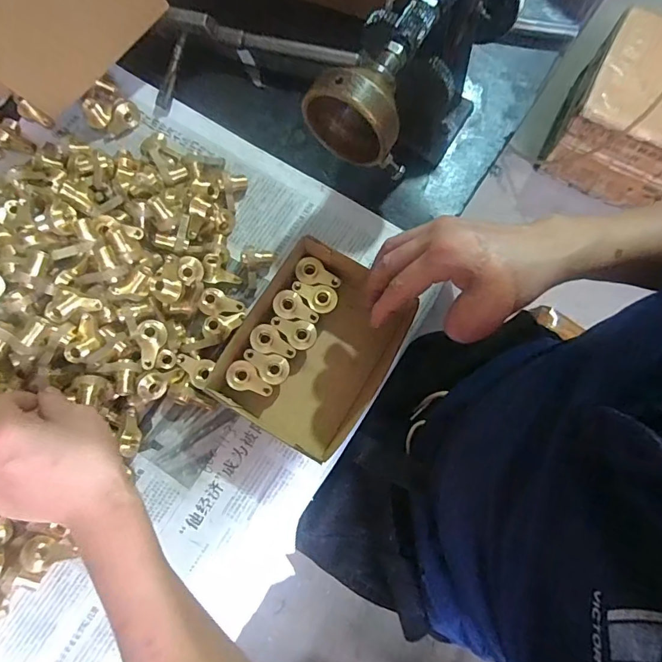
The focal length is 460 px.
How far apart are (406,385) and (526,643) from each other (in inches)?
12.58

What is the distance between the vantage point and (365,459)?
50.1 centimetres

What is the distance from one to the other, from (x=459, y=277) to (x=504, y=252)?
3.2 cm

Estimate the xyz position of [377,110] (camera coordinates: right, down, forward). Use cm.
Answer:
(2.7, -12.7, 27.0)

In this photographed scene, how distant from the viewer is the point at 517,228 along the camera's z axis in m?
0.32

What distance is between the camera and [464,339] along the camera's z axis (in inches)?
12.38

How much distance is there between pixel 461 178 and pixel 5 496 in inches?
18.29

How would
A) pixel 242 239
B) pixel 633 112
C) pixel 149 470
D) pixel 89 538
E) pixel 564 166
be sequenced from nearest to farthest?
pixel 89 538 → pixel 149 470 → pixel 242 239 → pixel 633 112 → pixel 564 166

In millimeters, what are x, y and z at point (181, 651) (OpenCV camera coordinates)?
(-81, 175, 241)

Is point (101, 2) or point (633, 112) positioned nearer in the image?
point (101, 2)

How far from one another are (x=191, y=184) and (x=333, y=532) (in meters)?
0.40

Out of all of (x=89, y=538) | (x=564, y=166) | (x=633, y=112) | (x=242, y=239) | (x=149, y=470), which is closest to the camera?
(x=89, y=538)

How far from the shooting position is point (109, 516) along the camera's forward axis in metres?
0.27

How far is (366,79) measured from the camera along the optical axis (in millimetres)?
267

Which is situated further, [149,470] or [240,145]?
[240,145]

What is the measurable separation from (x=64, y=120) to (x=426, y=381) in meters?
0.48

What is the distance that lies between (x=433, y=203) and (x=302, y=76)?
7.79 inches

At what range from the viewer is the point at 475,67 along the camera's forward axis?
499mm

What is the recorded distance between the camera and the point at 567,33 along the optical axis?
1.678ft

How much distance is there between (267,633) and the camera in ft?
2.95

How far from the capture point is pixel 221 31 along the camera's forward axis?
0.47 m

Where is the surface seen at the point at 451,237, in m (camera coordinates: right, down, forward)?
(0.078, -0.060, 0.301)
